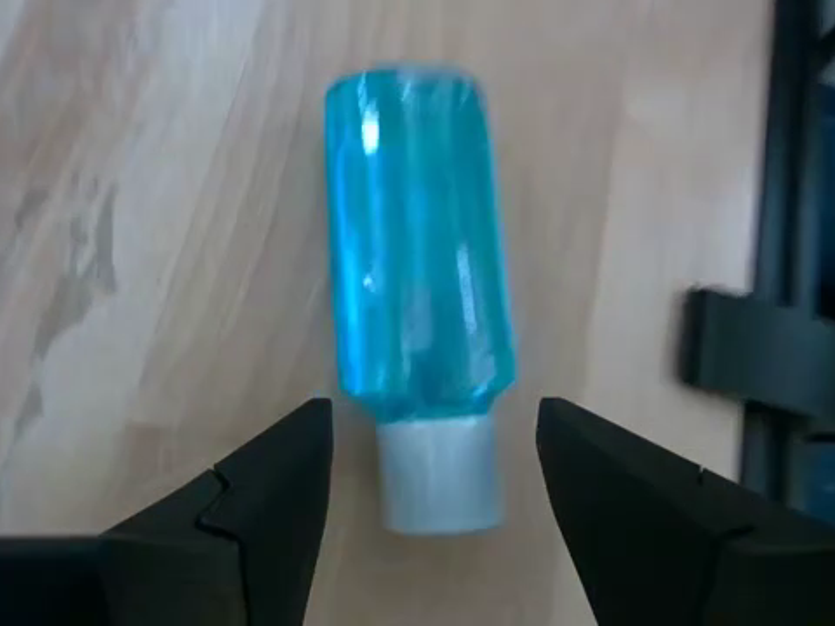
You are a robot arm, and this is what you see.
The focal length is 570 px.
Measure the small blue toothpaste tube at (416, 312) for me, longest side.
3.6 inches
What is the depth value of the black frame rail at (794, 261)?
6.1 inches
Do you know how wide the white cap at (439, 479) is?
0.9 inches
Would you mind estimating how wide the small blue toothpaste tube at (416, 312) is?
1.4 inches
Find the real distance, not the image one, between the small blue toothpaste tube at (416, 312) and the white cap at (439, 479).
1.2 inches
